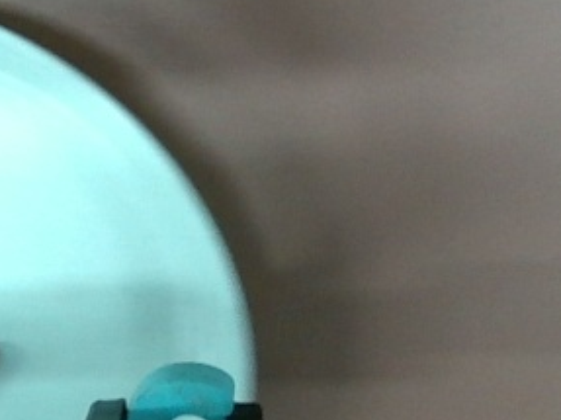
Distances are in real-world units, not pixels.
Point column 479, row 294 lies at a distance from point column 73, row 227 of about 11 centimeters.
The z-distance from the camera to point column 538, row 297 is 22 centimeters.
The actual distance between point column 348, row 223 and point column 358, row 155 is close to 2 centimeters.
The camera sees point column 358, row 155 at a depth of 20 centimeters.
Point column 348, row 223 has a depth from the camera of 21 centimeters.
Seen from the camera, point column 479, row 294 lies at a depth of 22 centimeters.
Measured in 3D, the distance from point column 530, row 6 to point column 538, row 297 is 8 centimeters.
